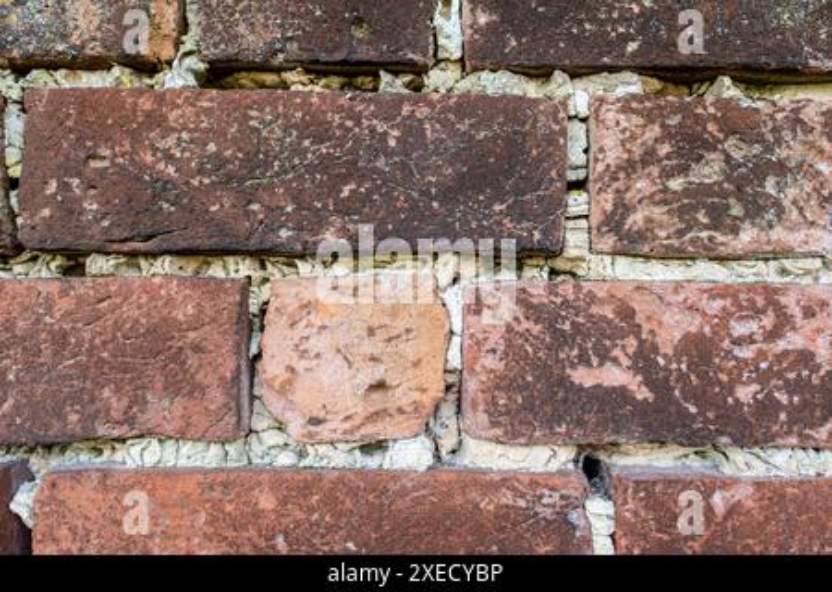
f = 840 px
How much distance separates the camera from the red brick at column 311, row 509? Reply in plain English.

The distance between the lens and the red brick at column 311, row 509 is 33.3cm.

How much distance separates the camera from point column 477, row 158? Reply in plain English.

The distance between the lens and point column 477, row 158 is 33.2cm.

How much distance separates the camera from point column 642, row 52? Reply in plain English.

The distance between the lens and point column 642, row 52 is 33.5cm.

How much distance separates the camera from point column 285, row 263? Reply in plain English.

The distance between the lens and point column 285, row 263 is 34.0cm.

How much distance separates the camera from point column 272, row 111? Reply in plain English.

The distance between the lens and point column 272, row 111 is 33.3cm.

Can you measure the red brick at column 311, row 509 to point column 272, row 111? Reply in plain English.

The direct distance between the red brick at column 311, row 509 and point column 272, row 111 works out to 15.9cm.

